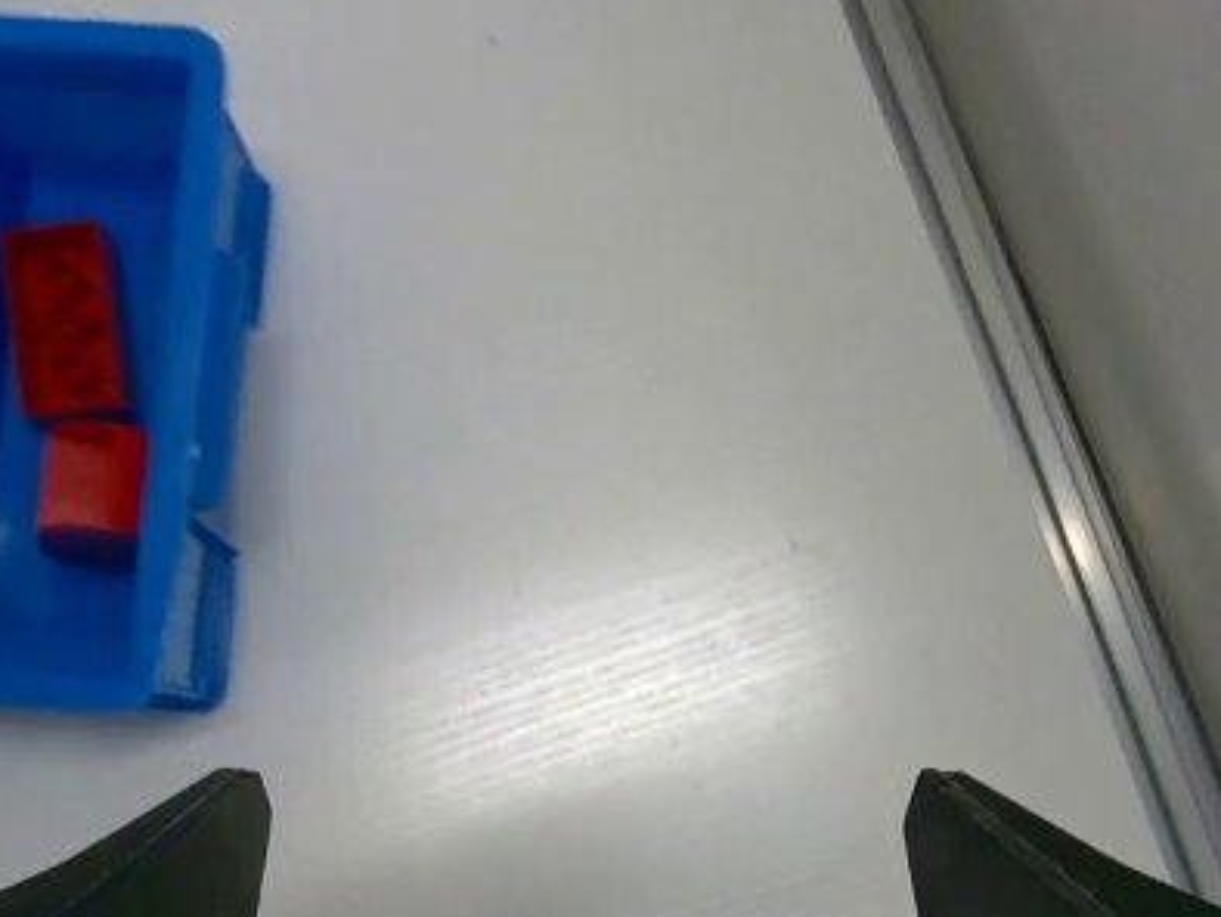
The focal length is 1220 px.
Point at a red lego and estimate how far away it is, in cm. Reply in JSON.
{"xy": [63, 305], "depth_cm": 39.5}
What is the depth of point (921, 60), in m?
0.456
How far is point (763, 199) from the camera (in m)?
0.436
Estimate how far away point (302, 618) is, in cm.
41.1
